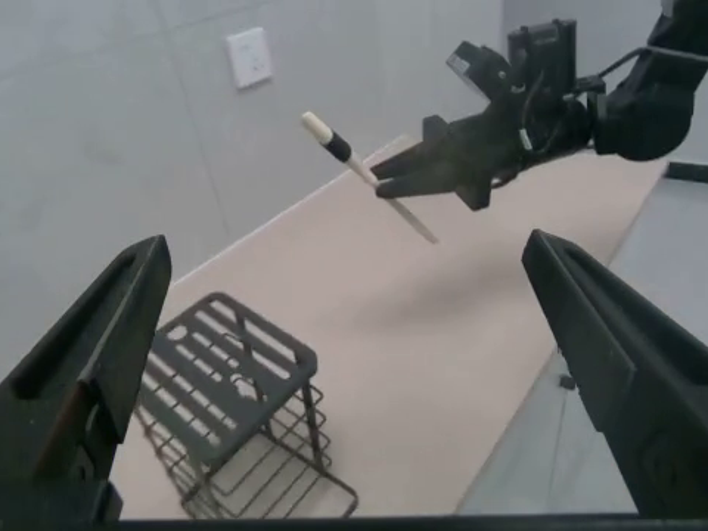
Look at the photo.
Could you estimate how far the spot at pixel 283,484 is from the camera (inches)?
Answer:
The depth is 18.7 inches.
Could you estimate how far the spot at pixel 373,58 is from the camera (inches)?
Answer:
The depth is 44.2 inches.
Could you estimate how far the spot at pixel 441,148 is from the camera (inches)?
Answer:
The depth is 19.4 inches.
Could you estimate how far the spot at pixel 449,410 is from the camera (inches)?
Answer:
The depth is 21.4 inches.
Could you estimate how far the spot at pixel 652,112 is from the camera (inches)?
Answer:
The depth is 18.5 inches.
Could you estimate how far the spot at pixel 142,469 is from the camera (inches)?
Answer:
The depth is 19.6 inches.
